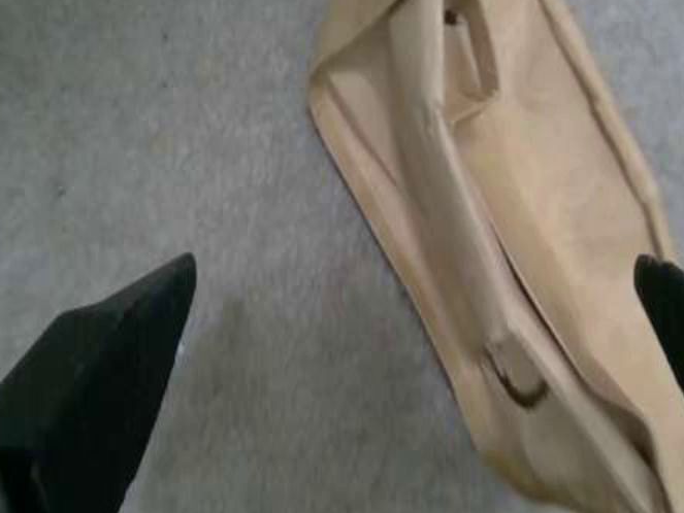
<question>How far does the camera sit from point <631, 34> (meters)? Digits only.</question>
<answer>0.216</answer>
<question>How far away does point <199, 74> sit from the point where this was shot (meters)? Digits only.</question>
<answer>0.171</answer>
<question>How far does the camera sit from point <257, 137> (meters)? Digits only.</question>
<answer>0.179</answer>
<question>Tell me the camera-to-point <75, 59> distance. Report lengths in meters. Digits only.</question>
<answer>0.158</answer>
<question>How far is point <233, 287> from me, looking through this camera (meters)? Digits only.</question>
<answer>0.174</answer>
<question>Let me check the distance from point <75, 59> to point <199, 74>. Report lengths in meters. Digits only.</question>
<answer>0.036</answer>
